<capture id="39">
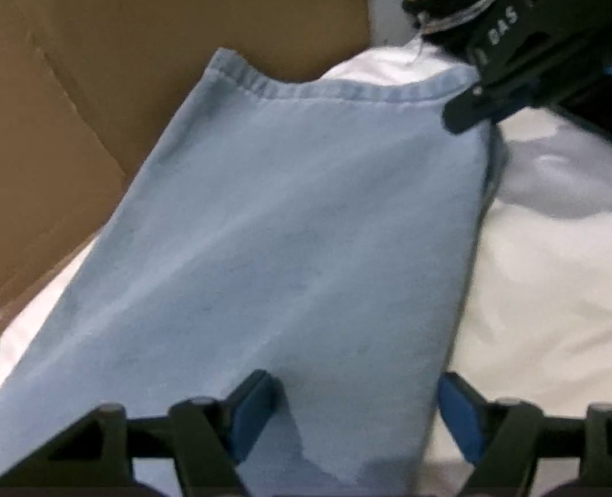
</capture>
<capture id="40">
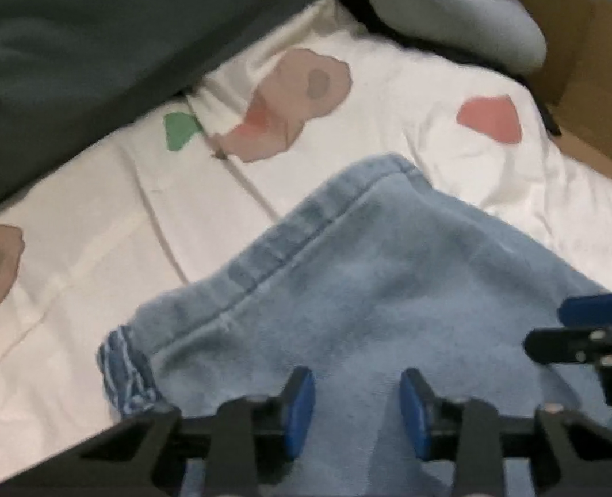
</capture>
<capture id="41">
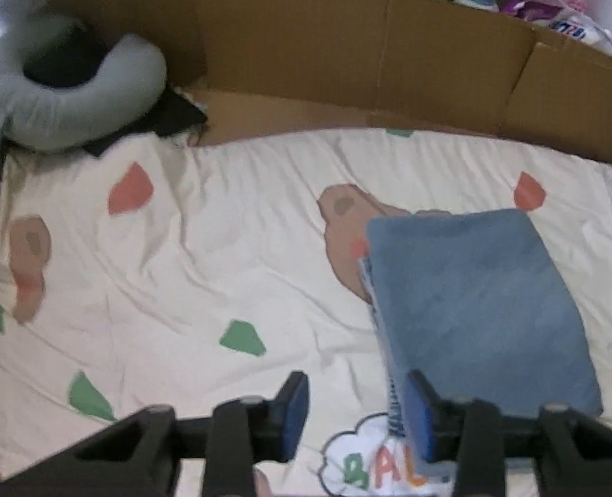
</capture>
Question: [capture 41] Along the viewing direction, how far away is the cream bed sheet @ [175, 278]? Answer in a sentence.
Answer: From the lens, the cream bed sheet @ [175, 278] is about 505 millimeters away.

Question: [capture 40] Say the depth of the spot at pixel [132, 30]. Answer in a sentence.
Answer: The z-distance from the camera to the spot at pixel [132, 30] is 309 millimeters.

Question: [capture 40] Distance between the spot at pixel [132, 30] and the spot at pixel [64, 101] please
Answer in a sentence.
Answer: The vector from the spot at pixel [132, 30] to the spot at pixel [64, 101] has a length of 81 millimeters.

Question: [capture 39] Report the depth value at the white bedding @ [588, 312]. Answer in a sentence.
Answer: The white bedding @ [588, 312] is at a depth of 140 millimeters.

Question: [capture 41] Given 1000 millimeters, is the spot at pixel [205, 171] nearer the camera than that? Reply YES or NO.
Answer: YES

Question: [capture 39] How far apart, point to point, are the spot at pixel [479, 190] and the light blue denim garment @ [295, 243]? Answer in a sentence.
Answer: Going straight from the spot at pixel [479, 190] to the light blue denim garment @ [295, 243] covers 85 millimeters.

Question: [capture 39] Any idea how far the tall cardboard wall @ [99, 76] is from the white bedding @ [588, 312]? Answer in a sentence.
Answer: The white bedding @ [588, 312] lies at a distance from the tall cardboard wall @ [99, 76] of about 278 millimeters.

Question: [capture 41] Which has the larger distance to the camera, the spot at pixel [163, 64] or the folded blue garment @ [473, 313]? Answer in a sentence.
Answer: From the camera's viewpoint, the farther of the spot at pixel [163, 64] and the folded blue garment @ [473, 313] is the spot at pixel [163, 64].

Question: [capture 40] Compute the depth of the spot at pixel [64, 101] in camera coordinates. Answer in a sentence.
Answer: As far as I can tell, the spot at pixel [64, 101] is 294 millimeters from the camera.

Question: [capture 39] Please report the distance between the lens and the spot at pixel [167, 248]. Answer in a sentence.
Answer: The spot at pixel [167, 248] is at a depth of 208 millimeters.

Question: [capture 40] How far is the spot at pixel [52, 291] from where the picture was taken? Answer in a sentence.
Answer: The spot at pixel [52, 291] is at a depth of 239 millimeters.

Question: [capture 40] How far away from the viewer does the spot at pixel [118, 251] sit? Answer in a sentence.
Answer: The camera is separated from the spot at pixel [118, 251] by 262 millimeters.

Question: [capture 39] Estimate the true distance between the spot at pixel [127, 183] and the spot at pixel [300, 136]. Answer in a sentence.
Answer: distance from the spot at pixel [127, 183] to the spot at pixel [300, 136] is roughly 132 millimeters

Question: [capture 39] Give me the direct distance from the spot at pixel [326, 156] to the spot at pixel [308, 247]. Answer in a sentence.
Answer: The spot at pixel [326, 156] and the spot at pixel [308, 247] are 55 millimeters apart.

